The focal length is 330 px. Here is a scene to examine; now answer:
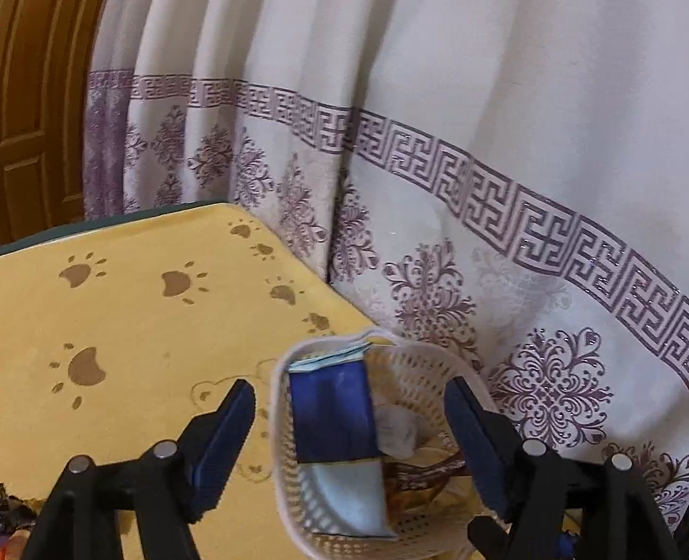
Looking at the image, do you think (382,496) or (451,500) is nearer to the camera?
(382,496)

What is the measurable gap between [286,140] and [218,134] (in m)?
0.175

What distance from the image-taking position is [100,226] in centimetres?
36.2

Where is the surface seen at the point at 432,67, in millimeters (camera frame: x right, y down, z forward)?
(77, -191, 239)

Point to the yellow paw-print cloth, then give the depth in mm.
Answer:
(86,318), 251 mm

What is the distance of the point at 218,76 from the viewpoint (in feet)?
1.387

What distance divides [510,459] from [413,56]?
31.7cm

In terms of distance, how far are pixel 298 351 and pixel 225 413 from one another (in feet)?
0.424

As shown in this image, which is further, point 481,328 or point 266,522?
point 481,328

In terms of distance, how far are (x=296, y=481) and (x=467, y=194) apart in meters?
0.229

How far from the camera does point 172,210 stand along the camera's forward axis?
440 mm

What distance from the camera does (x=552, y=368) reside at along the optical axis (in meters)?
0.230

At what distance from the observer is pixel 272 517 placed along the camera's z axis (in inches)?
7.06

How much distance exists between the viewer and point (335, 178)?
333 mm

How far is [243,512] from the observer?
0.176 metres

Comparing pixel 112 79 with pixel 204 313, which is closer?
pixel 204 313

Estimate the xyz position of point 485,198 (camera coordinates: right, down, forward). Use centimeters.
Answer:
(9.8, -5.8, 20.9)

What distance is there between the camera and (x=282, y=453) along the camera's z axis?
0.524ft
